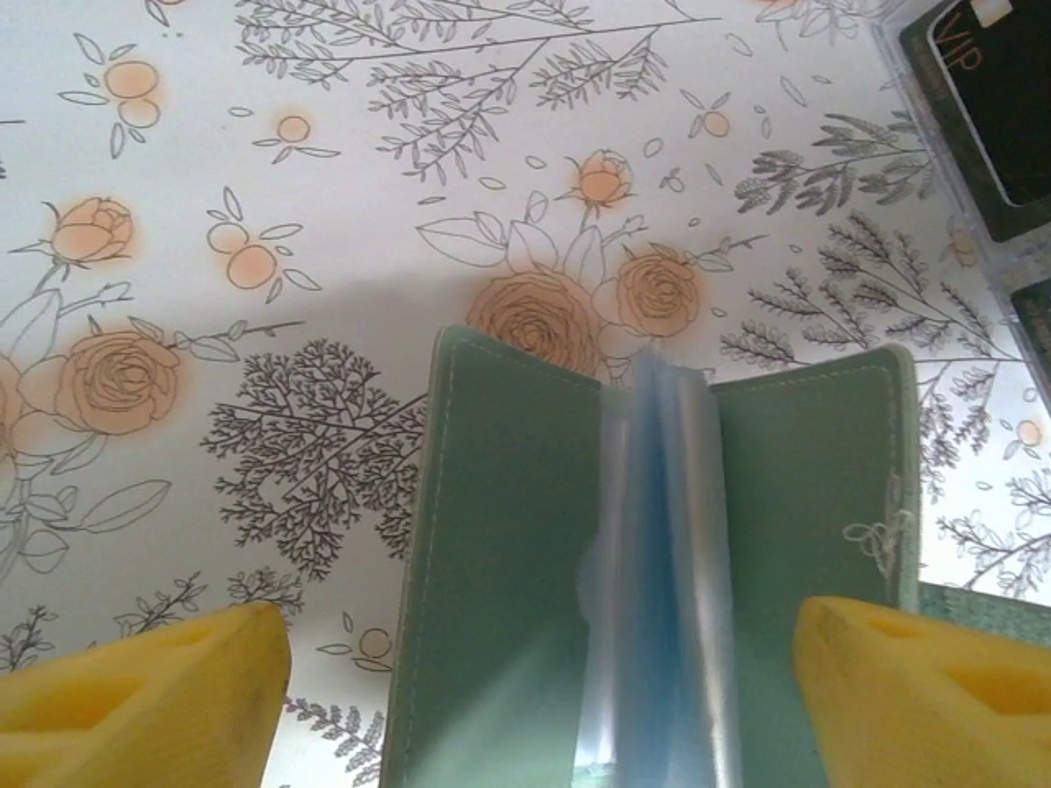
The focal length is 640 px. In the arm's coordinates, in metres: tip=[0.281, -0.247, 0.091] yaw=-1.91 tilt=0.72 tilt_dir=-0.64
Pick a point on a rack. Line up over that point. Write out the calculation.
Rack: at (984, 250)
Going straight down, the gripper lands at: (505, 610)
Offset right in the image ≈ 0.181 m
Offset up in the image ≈ 0.110 m
Image right, in the arm's axes = (cos(yaw), sin(yaw)) = (cos(-1.91), sin(-1.91)) = (-0.333, -0.943)
Image up, in the arm's axes = (-sin(yaw), cos(yaw)) = (0.943, -0.333)
Move = offset right × image right + offset up × image up = 0.181 × (-0.333, -0.943) + 0.110 × (0.943, -0.333) = (0.043, -0.207) m
Target = tip + move = (0.281, -0.247) + (0.043, -0.207) = (0.324, -0.454) m
Distance to move = √(0.043² + (-0.207)²) = 0.211 m
Already lined up (within 0.02 m)? 0.211 ≥ 0.02, so no
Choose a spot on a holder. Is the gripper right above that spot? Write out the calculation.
Holder: at (657, 544)
Going straight down, the gripper lands at: (505, 610)
Offset right in the image ≈ 0.030 m
Offset up in the image ≈ 0.012 m
Image right, in the arm's axes = (cos(yaw), sin(yaw)) = (cos(-1.91), sin(-1.91)) = (-0.333, -0.943)
Image up, in the arm's axes = (-sin(yaw), cos(yaw)) = (0.943, -0.333)
Move = offset right × image right + offset up × image up = 0.030 × (-0.333, -0.943) + 0.012 × (0.943, -0.333) = (0.001, -0.032) m
Target = tip + move = (0.281, -0.247) + (0.001, -0.032) = (0.282, -0.279) m
Distance to move = √(0.001² + (-0.032)²) = 0.032 m
Lined up (within 0.02 m)? 0.032 ≥ 0.02, so no
